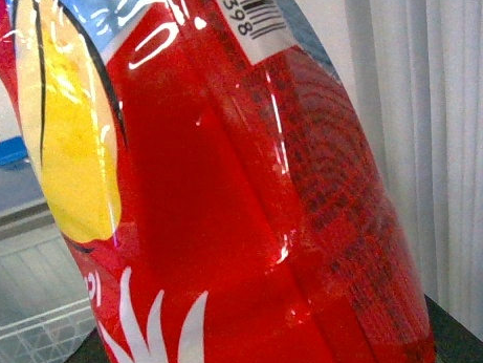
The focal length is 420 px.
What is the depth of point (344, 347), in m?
0.06
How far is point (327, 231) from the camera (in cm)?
6.1
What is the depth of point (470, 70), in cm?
41.9
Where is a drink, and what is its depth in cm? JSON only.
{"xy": [242, 259], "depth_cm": 5.9}
